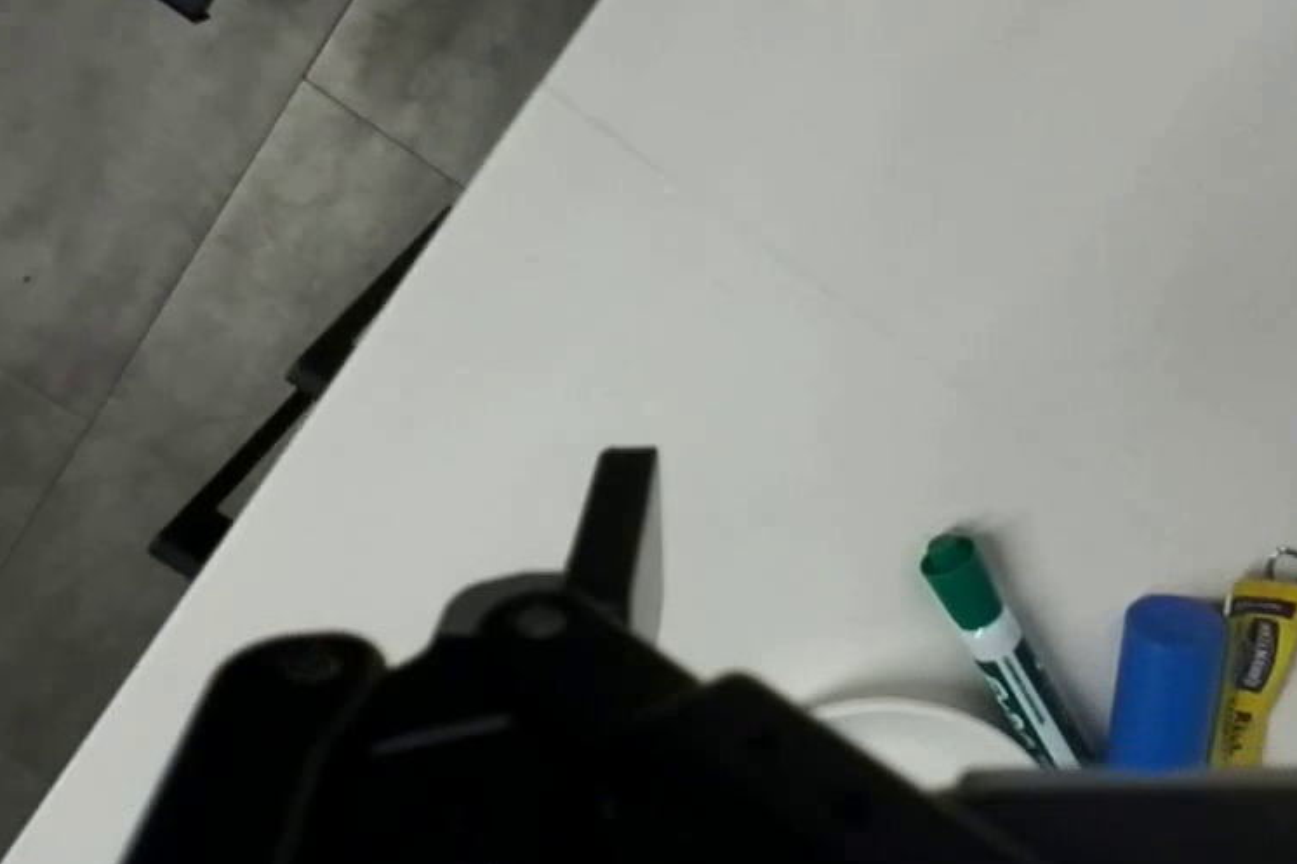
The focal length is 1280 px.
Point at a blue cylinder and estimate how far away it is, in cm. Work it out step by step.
Position in the image: (1174, 624)
Endpoints: (1117, 678), (1219, 691)
Apparent span = sqrt((1219 - 1117)^2 + (691 - 678)^2) = 103 px
Actual span ≈ 2.8 cm
Depth = focal length * actual span / apparent span = 1280 * 2.8 / 103 = 34.8 cm
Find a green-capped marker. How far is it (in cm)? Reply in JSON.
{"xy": [950, 564], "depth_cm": 37.7}
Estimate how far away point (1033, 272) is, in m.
0.350
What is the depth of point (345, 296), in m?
1.275
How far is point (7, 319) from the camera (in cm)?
129.6
